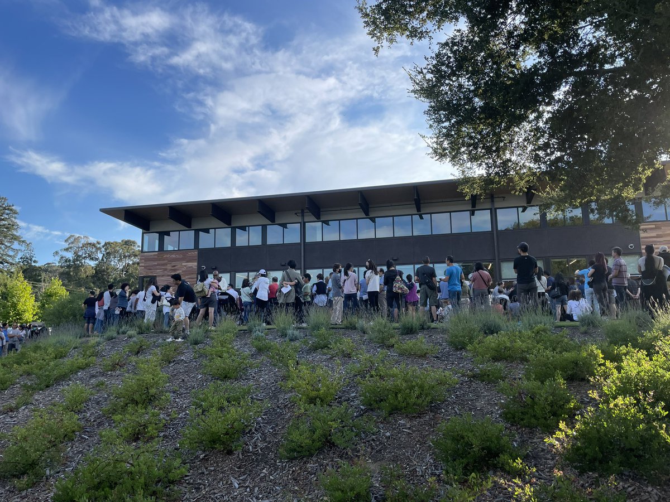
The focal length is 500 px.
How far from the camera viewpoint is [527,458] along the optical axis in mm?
4254

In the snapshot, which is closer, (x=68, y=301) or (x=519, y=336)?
(x=519, y=336)

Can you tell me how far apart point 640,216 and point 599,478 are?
7.90 meters

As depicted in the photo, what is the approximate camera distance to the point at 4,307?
127 feet

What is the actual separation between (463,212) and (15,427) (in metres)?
22.7

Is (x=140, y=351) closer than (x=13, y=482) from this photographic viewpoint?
No

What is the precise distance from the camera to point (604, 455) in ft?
12.6

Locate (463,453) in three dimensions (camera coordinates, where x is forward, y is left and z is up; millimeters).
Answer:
(4262, -1098, -1739)

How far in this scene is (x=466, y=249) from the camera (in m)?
25.0

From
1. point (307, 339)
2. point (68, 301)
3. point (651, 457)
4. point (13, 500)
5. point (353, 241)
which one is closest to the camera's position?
point (651, 457)

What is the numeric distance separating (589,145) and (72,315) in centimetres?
1827

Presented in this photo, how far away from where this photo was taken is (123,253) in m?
60.2

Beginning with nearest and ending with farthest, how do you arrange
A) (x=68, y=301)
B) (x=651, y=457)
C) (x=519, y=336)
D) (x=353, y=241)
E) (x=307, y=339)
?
(x=651, y=457), (x=519, y=336), (x=307, y=339), (x=68, y=301), (x=353, y=241)

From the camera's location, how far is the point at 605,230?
2316cm

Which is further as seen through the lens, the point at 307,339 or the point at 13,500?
the point at 307,339

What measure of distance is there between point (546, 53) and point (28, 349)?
39.2 feet

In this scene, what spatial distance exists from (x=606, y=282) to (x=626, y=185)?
2853 millimetres

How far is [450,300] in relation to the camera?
12.5m

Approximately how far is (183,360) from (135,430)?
280 cm

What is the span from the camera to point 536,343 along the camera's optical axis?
6742 millimetres

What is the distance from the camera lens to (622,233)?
901 inches

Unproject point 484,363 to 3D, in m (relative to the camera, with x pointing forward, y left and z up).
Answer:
(6.29, -1.90, -1.42)

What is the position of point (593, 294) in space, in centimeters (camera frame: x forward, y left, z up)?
(1159, -603, -101)
